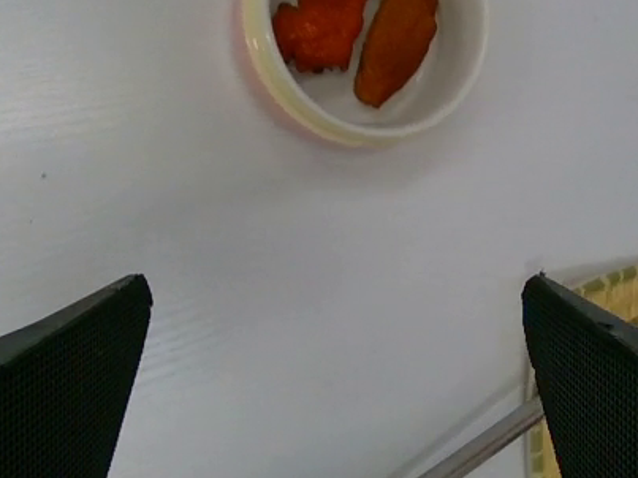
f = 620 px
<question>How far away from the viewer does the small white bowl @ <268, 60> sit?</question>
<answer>It's 10.0 in away.</answer>
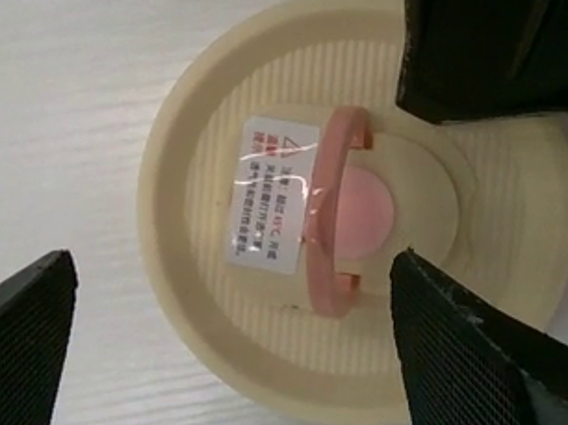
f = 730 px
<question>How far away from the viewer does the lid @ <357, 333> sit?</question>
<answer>It's 7.9 in away.</answer>
